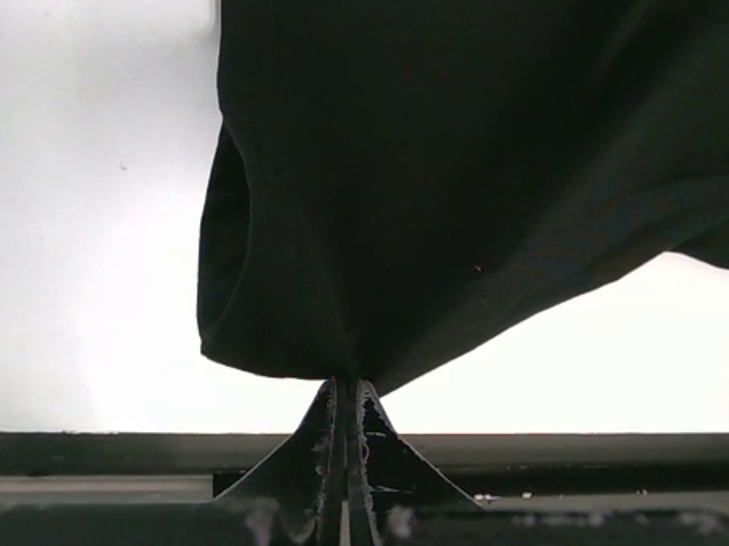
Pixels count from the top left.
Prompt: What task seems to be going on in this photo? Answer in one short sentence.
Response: A gripper seems to be handling a black cloth on a white surface, perhaps to fold or move it.

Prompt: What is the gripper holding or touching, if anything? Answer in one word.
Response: Cloth

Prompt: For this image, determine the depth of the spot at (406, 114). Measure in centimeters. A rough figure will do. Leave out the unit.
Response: 25

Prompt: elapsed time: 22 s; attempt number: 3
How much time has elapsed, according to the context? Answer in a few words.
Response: 22 seconds

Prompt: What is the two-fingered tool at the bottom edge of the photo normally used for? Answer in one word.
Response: Gripping

